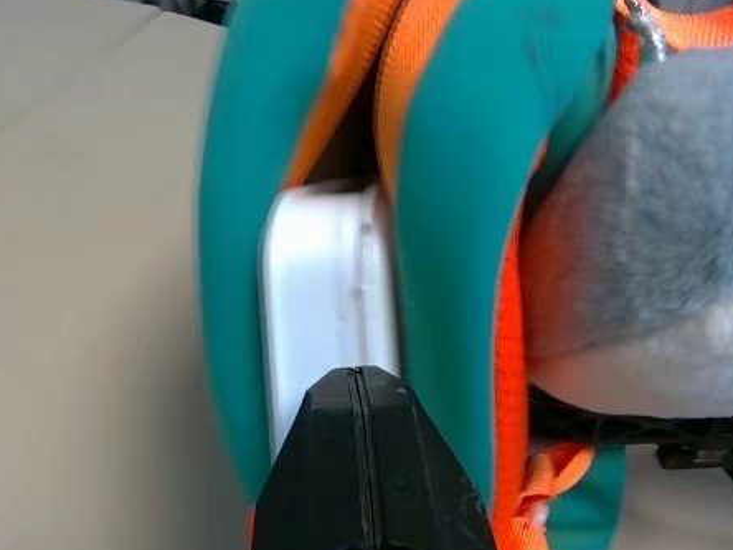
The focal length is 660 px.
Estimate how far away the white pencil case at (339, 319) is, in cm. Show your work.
Real size ≈ 2.9 cm
Edges: (262, 325), (396, 315)
Apparent size = √((396 − 262)² + (325 − 315)²) = 134 px
Depth = focal length × real size ÷ apparent size = 660 × 2.9 ÷ 134 = 14.3 cm
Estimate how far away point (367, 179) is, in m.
0.146
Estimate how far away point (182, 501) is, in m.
0.303
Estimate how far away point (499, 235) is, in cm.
12.0
